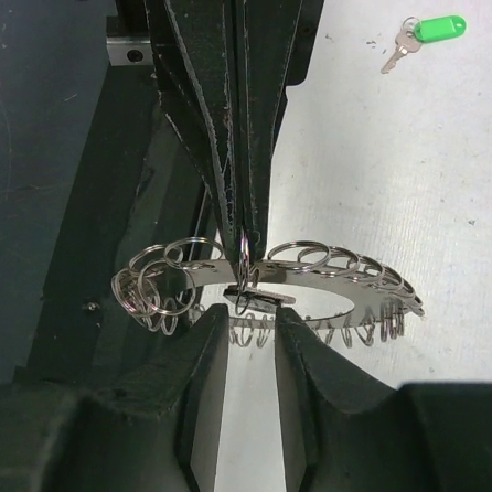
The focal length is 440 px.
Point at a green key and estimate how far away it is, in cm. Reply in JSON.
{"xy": [431, 30], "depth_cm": 40.8}
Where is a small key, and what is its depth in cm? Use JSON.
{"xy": [407, 44], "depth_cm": 41.4}
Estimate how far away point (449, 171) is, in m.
0.386
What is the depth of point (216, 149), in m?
0.128
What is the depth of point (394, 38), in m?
0.419
